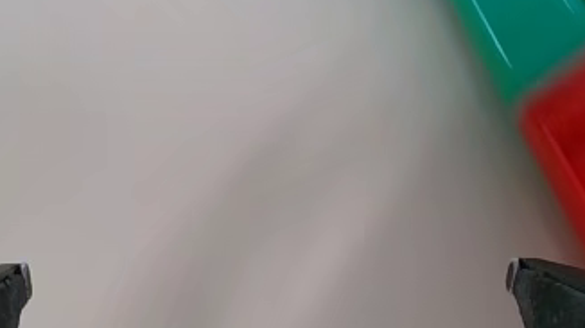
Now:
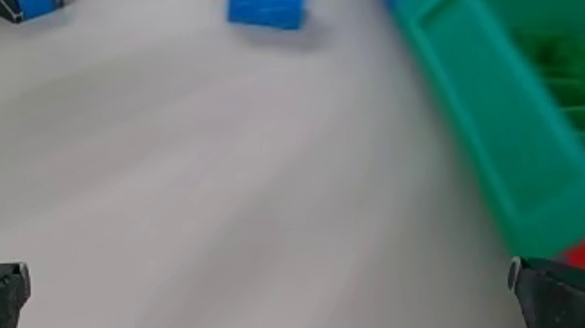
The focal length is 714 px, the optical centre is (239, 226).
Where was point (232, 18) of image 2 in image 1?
out of view
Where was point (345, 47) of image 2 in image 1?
out of view
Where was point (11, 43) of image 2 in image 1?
out of view
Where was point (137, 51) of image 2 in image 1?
out of view
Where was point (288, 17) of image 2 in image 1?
out of view
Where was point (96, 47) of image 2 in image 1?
out of view
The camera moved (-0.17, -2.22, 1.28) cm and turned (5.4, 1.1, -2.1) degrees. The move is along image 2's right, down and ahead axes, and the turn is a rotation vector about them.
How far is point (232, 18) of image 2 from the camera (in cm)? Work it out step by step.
In image 1: out of view, so can't triangulate
Estimated depth ≈ 29.7 cm
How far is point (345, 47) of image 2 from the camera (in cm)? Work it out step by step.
In image 1: out of view, so can't triangulate
Estimated depth ≈ 29.3 cm
